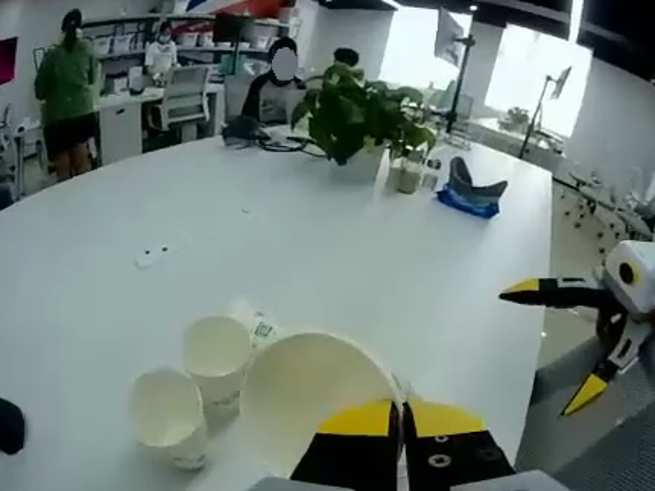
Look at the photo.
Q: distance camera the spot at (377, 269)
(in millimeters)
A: ~543 mm.
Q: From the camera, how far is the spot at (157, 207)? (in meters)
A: ~0.649 m.
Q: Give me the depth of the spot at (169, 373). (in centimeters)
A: ~23.5 cm.
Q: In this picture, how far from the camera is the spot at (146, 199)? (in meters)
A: ~0.673 m.
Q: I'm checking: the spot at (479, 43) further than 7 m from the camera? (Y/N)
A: N.
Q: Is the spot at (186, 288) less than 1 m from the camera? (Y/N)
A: Y.
